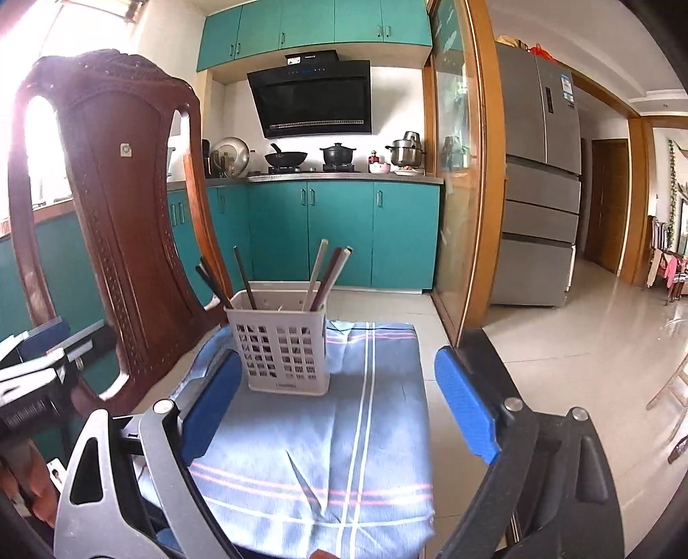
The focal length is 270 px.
- please estimate depth for the cloth at pixel (x=323, y=451)
Answer in m.
- 0.30 meters
- How far does the camera sit from point (x=360, y=337)? Answer in m.
- 0.55 meters
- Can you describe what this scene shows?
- A gripper is reaching toward a wooden chair in a bright home kitchen, where a basket of utensils sits on a cloth. Teal cabinets, a stove with cookware and a black range hood are behind it. A large fridge and a tiled floor are off to the right.
- What distance separates the grey fridge at pixel (x=537, y=184) from the camera? Answer in m.
- 1.33 meters
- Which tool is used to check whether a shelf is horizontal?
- A spirit level
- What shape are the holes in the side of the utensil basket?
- The holes are roughly square.
- Depth reading at point (x=195, y=123)? Answer in m.
- 0.44 meters
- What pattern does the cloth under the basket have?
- It has white and pink stripes that cross each other on a blue background.
